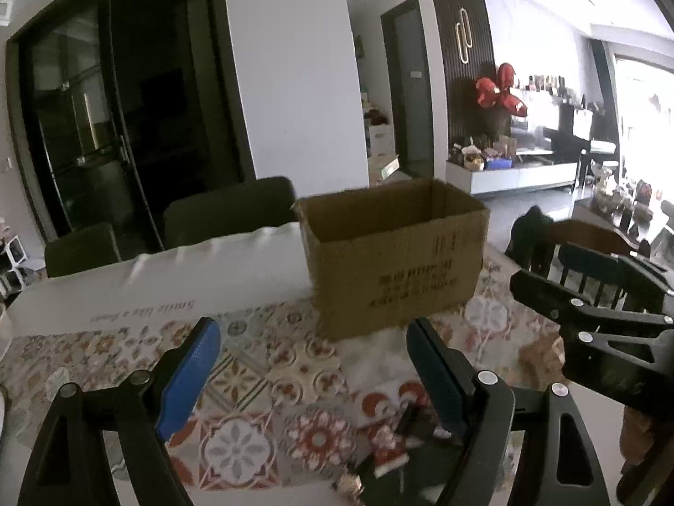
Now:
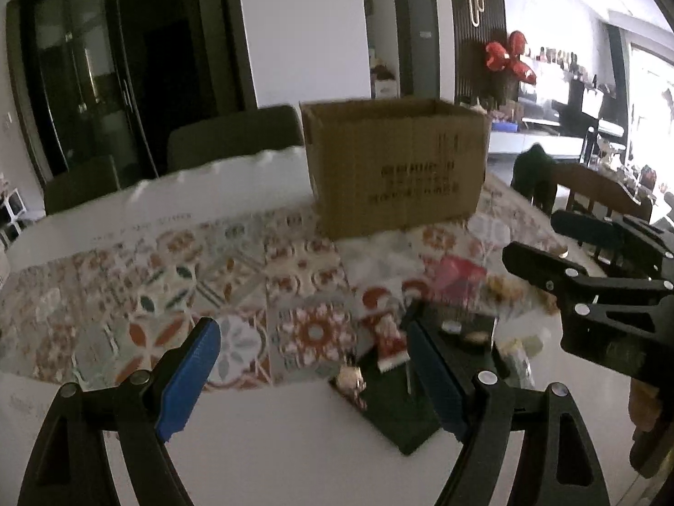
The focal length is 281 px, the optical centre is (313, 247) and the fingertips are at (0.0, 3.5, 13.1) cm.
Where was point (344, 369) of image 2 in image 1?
[344, 477]
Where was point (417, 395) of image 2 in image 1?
[408, 494]
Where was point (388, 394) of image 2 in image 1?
[383, 494]
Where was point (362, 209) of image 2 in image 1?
[361, 314]
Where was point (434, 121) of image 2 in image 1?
[431, 226]
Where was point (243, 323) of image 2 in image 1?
[252, 428]
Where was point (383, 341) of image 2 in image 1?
[379, 452]
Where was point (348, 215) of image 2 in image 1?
[346, 321]
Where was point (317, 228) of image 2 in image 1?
[317, 327]
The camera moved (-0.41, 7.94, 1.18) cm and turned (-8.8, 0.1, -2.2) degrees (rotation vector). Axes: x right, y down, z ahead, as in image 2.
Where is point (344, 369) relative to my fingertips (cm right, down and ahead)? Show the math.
Match in image 1: (344, 477)
Lens distortion: too large to triangulate
Estimated depth: about 20.6 cm
Right of the camera: about 2.4 cm
Down from the camera: about 9.6 cm
From the fingertips = (right, down, depth) - fingertips = (2.4, 9.6, 20.6) - (0.0, 3.5, 13.1) = (2.4, 6.1, 7.5) cm
If I closed now, would that point be between the fingertips? no
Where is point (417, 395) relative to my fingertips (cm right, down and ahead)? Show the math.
Match in image 1: (408, 494)
Lens distortion: too large to triangulate
Estimated depth: about 18.6 cm
Right of the camera: about 8.1 cm
Down from the camera: about 11.6 cm
From the fingertips = (right, down, depth) - fingertips = (8.1, 11.6, 18.6) - (0.0, 3.5, 13.1) = (8.1, 8.1, 5.5) cm
If I closed now, would that point be between the fingertips? no
